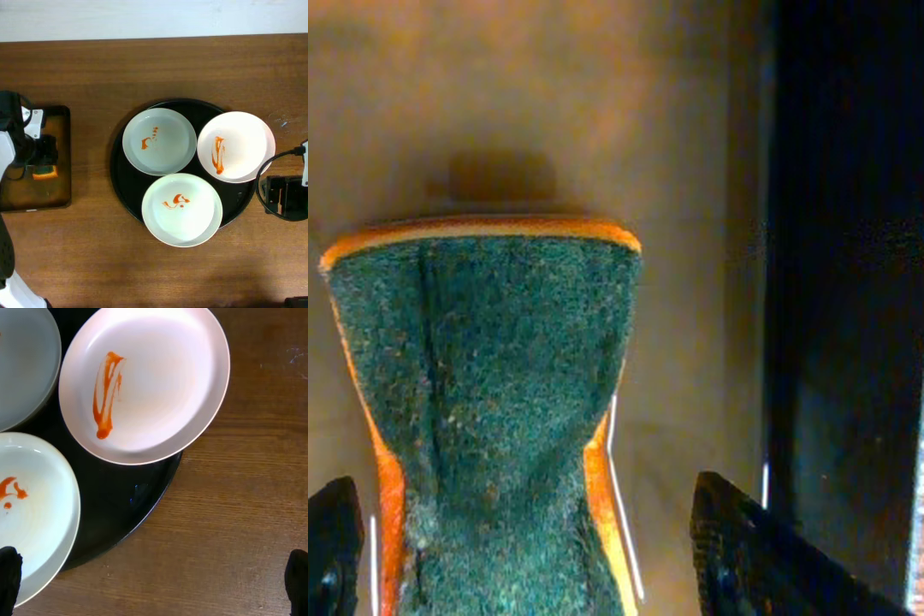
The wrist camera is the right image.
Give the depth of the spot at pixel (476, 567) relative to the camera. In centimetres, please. Roughly 9.7 cm.
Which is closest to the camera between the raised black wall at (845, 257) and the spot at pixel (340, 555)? The nearer one is the spot at pixel (340, 555).
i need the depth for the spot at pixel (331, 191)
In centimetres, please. 10.6 cm from the camera.
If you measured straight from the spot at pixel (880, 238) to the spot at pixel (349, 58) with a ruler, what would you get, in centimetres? Around 10.3 cm.
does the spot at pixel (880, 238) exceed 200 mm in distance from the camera no
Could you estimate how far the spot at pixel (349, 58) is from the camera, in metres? The camera is 0.102 m from the spot at pixel (349, 58).
